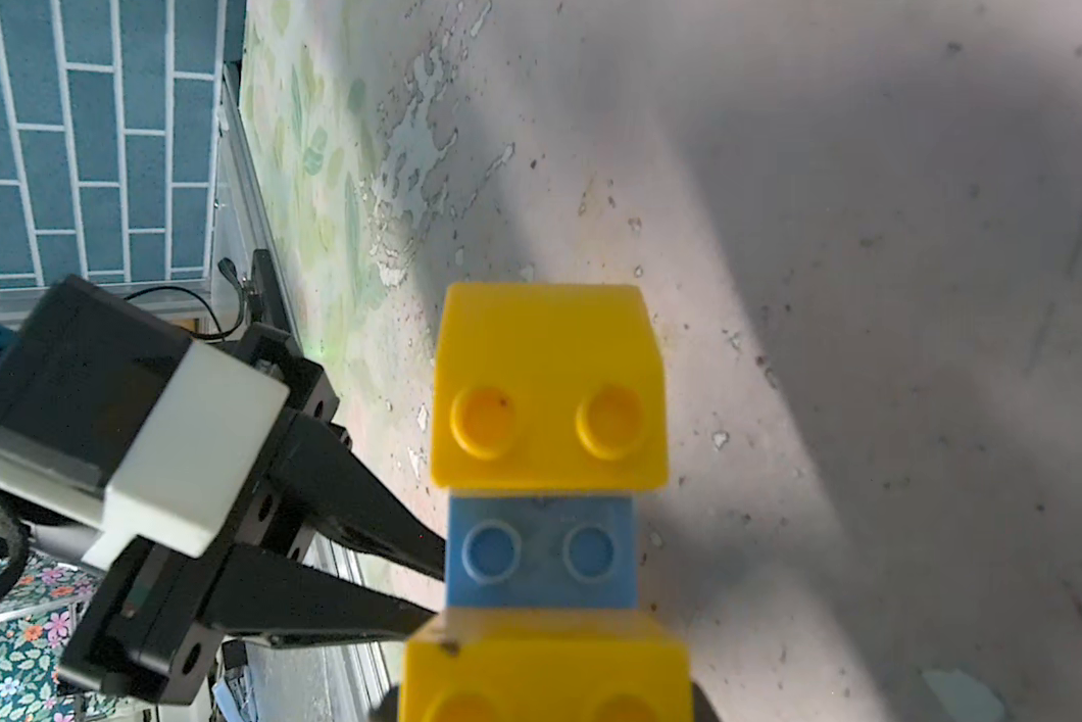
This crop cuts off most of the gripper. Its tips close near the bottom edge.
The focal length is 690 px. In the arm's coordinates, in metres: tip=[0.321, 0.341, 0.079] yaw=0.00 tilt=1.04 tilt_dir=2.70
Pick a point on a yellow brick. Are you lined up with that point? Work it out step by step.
Yellow brick: at (542, 705)
Where the gripper would land if lowered straight down: (833, 587)
Offset right in the picture ≈ 0.018 m (measured in the arm's xy plane; from this camera angle, the point appears left of the landing spot)
Offset up in the picture ≈ 0.014 m (measured in the arm's xy plane; from this camera angle, the point appears below the landing spot)
Picture right, in the arm's axes = (cos(yaw), sin(yaw)) = (cos(0.00), sin(0.00)) = (1.000, 0.000)
Picture up, in the arm's axes = (-sin(yaw), cos(yaw)) = (0.000, 1.000)
Move = offset right * picture right + offset up * picture up = 0.018 * (1.000, 0.000) + 0.014 * (0.000, 1.000) = (0.018, 0.014) m
Goal = tip + move = (0.321, 0.341) + (0.018, 0.014) = (0.339, 0.355) m
Length of the move = sqrt(0.018^2 + 0.014^2) = 0.023 m
Lined up (within 0.02 m)? 0.023 >= 0.02, so no
